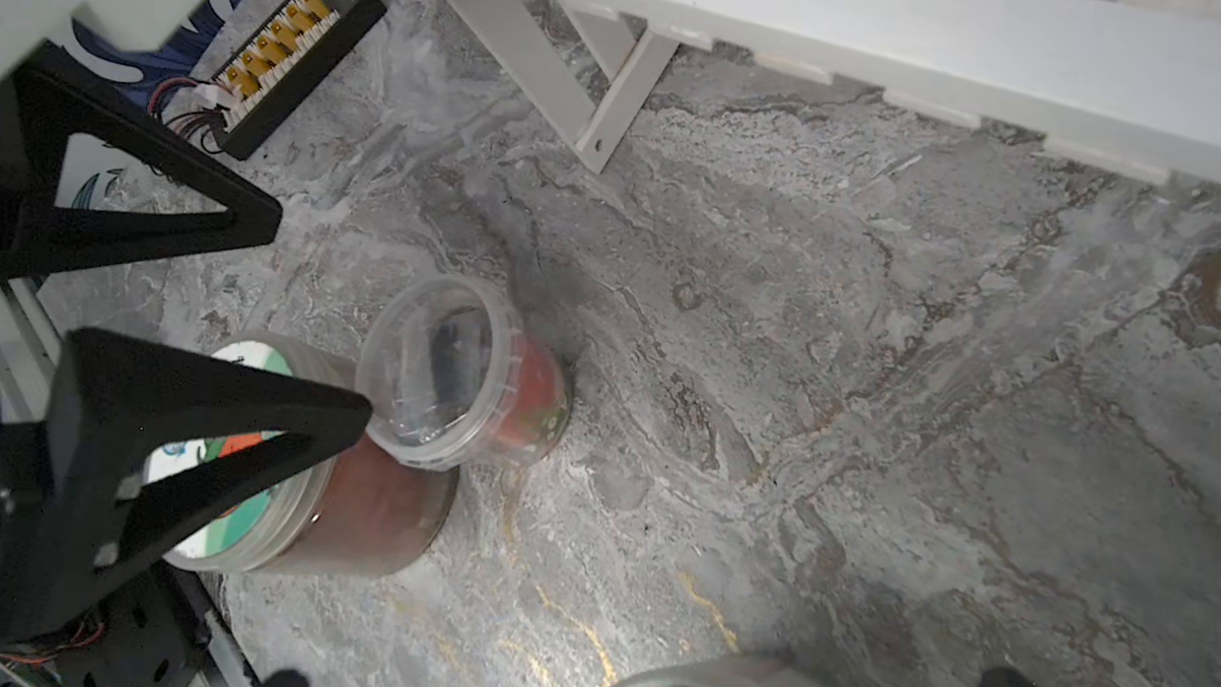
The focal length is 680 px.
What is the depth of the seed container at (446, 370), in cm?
24.6
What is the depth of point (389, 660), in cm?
29.2
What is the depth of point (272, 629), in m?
0.32
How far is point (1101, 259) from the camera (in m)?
0.24
